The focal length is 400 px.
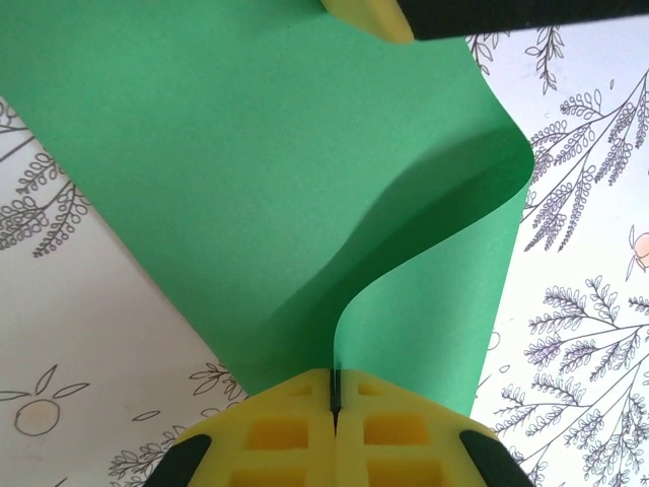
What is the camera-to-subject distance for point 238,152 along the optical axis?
8.8 cm

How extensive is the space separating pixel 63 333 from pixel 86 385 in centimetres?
1.3

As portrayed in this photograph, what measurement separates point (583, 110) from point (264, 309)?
112mm

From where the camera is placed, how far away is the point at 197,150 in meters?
0.084

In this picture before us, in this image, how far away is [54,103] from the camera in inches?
2.95

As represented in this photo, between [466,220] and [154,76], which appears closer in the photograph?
[154,76]

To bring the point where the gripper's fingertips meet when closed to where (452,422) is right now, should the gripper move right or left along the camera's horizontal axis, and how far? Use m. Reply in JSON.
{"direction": "right", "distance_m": 0.019}

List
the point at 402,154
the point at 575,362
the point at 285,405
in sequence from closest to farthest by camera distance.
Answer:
the point at 285,405 < the point at 402,154 < the point at 575,362

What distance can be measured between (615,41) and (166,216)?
0.138 m

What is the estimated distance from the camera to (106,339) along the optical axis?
0.282ft

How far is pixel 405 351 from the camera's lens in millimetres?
104

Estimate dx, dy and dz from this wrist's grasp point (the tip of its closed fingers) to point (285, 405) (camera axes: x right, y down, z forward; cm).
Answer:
(-1.0, -0.5, -2.1)

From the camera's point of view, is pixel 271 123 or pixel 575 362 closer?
pixel 271 123

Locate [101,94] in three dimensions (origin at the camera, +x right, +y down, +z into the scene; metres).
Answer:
(-0.044, -0.029, 0.077)

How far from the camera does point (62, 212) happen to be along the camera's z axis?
0.080 m

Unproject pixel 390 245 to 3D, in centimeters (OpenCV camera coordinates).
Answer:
(1.6, 0.0, 10.4)

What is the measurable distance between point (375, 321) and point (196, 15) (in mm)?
80

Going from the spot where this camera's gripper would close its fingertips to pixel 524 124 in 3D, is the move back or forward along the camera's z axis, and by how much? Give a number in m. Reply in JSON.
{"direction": "forward", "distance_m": 0.019}

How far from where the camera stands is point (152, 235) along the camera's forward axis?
8.5 cm

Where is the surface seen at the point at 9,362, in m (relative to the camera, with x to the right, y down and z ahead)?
(-0.066, 0.024, 0.081)

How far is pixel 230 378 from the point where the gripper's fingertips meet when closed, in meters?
0.026

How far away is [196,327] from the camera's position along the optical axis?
91mm

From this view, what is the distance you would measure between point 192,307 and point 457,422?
6.0cm

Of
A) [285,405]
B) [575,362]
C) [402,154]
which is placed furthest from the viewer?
[575,362]

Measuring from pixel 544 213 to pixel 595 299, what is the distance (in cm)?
4.1

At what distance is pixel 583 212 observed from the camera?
12.6 centimetres
